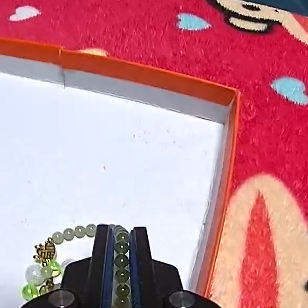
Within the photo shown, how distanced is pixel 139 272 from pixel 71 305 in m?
0.023

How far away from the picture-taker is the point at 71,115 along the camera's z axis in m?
0.202

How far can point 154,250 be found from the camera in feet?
0.513

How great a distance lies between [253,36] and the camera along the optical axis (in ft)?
0.912

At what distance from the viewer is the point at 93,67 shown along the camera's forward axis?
20.3 cm

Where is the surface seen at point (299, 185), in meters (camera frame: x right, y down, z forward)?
(0.089, 0.019, 0.184)

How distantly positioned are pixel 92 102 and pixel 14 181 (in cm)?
7.4

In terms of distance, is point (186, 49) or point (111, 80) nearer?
point (111, 80)

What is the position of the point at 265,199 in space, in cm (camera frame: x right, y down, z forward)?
(6.4, 2.6, 17.8)

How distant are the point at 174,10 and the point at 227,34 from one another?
0.059 meters

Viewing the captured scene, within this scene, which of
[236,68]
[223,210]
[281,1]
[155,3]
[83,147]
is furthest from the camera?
[281,1]

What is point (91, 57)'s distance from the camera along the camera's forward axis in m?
0.198

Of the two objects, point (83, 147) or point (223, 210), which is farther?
point (83, 147)

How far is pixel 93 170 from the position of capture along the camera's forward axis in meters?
0.180

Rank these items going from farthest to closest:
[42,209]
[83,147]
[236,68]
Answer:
[236,68] > [83,147] > [42,209]

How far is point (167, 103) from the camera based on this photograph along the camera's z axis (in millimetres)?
208

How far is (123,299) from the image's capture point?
136 millimetres

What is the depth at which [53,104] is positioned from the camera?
20.6cm

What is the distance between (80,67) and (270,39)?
18.1 cm

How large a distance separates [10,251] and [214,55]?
207mm

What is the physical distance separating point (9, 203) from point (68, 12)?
0.204 meters

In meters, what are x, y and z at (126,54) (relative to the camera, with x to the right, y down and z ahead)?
(-0.021, -0.078, 0.246)

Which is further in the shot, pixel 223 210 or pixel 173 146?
pixel 173 146
